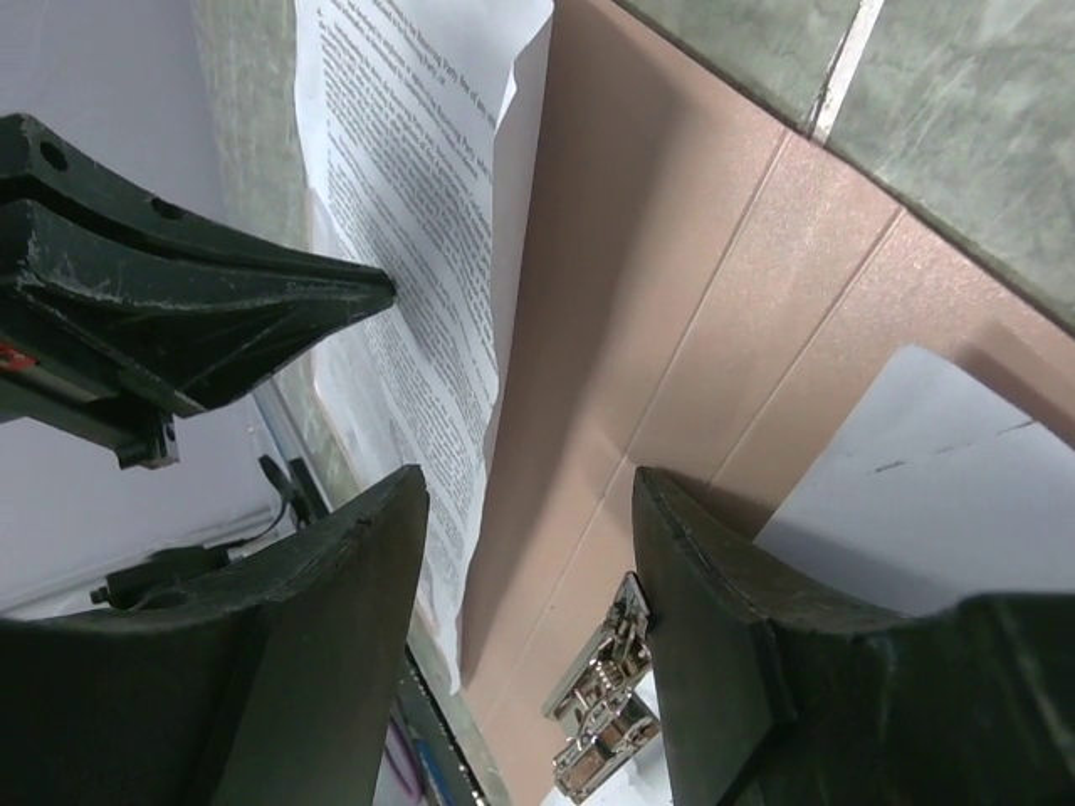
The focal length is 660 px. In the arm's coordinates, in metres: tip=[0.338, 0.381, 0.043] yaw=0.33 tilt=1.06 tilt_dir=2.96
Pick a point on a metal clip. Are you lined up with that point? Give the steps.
Metal clip: pixel (595, 704)
Spot straight below the gripper: (611, 453)
Error right in the image ≈ 0.013 m, after correcting for the viewing angle (in raw pixels, the point is left of the landing spot)
Error up in the image ≈ -0.065 m
Image right, in the arm's axes = (cos(yaw), sin(yaw)) = (cos(0.33), sin(0.33)) = (0.946, 0.324)
Image up, in the arm's axes = (-sin(yaw), cos(yaw)) = (-0.324, 0.946)
Move = error right * image right + error up * image up = 0.013 * (0.946, 0.324) + (-0.065) * (-0.324, 0.946) = (0.033, -0.057) m
Target = tip + move = (0.338, 0.381) + (0.033, -0.057) = (0.371, 0.324) m
Length of the move = sqrt(0.033^2 + (-0.057)^2) = 0.066 m
Lined up (within 0.02 m)? 0.066 >= 0.02, so no
